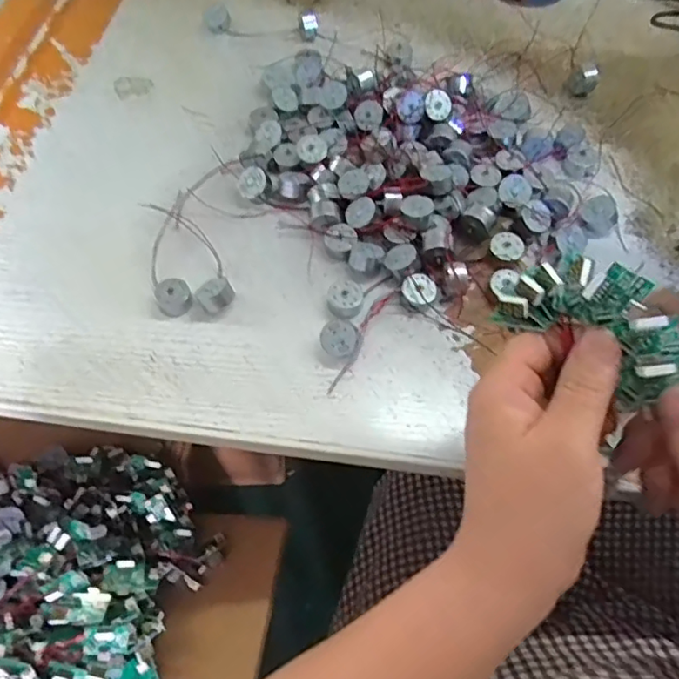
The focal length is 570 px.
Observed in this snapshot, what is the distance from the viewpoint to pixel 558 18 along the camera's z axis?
546 mm

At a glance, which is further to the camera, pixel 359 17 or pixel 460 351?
pixel 359 17

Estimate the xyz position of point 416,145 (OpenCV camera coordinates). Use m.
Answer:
(0.061, -0.154, 0.449)

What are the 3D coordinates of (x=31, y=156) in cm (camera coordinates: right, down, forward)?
(-25.4, -15.1, 46.8)

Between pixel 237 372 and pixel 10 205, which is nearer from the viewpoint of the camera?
pixel 237 372

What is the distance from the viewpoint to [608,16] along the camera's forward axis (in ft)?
1.782

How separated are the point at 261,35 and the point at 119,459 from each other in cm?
42.4

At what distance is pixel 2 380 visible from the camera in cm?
36.8

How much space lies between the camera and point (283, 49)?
53.2cm

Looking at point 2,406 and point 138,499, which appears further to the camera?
point 138,499

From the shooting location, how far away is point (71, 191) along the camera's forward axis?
0.447m

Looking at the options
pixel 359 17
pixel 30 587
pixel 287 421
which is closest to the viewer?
pixel 287 421

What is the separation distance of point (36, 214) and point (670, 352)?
1.427 ft

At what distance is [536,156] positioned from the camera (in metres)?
0.444

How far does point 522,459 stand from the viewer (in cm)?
22.5

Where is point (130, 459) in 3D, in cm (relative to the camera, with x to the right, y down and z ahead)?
(-18.8, 10.7, 50.8)

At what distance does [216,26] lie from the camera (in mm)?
536

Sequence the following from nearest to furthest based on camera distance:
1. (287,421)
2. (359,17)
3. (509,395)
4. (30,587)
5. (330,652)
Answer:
(509,395) → (330,652) → (287,421) → (30,587) → (359,17)

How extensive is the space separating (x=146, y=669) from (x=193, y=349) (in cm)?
26.3

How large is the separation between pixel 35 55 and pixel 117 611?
499mm

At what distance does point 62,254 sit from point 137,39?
256 mm

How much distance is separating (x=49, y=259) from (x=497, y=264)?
12.77 inches

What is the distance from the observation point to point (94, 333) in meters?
0.386
